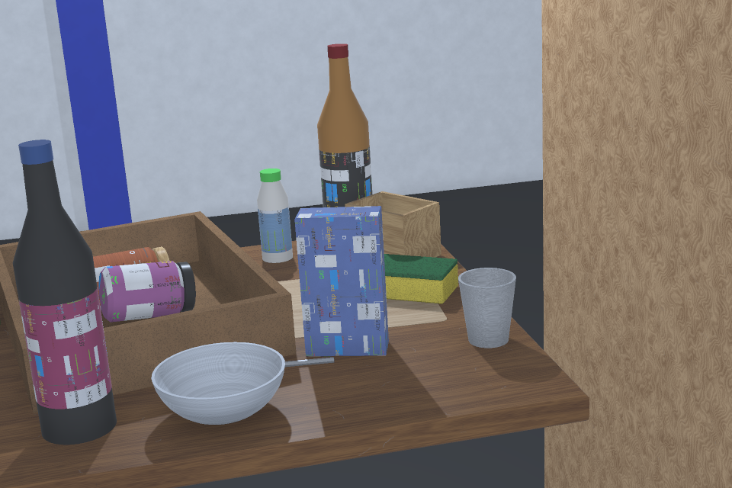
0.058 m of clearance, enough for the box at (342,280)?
no
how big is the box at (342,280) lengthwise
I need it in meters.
about 0.17 m
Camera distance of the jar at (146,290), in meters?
about 1.33 m
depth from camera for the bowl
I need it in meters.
about 1.17 m
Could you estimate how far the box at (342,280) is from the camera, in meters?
about 1.21 m
